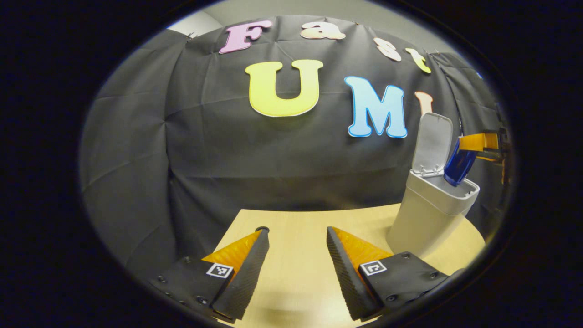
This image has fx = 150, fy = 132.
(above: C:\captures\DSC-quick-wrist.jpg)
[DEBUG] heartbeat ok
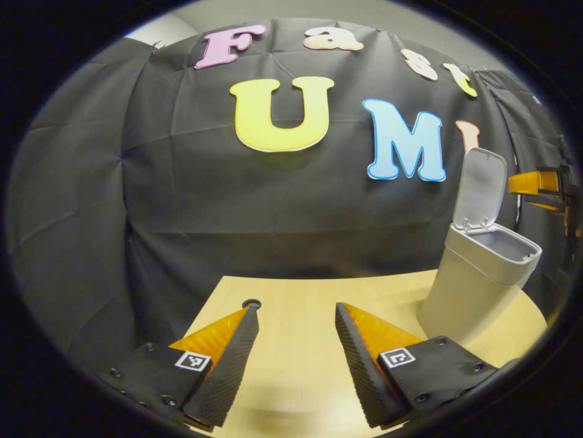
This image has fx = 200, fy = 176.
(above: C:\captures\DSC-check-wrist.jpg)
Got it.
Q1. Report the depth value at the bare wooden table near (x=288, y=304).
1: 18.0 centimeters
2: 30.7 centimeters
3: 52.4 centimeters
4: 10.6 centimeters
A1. 3

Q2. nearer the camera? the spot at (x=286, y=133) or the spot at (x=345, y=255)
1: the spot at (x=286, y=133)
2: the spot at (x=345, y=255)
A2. 1

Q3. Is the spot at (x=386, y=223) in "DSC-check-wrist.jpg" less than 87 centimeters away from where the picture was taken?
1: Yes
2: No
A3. 1

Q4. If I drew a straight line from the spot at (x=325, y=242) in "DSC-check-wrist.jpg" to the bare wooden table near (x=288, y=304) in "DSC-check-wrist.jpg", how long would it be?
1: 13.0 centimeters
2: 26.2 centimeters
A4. 2

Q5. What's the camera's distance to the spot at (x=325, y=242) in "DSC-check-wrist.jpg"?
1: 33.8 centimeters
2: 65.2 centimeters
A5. 2

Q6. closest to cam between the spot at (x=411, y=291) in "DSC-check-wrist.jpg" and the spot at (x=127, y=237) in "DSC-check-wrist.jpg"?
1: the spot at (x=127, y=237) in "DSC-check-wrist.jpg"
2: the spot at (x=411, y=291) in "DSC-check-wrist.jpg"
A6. 2

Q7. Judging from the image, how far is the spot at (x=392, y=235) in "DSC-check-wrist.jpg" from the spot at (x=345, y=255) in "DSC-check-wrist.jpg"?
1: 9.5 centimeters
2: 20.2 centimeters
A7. 2

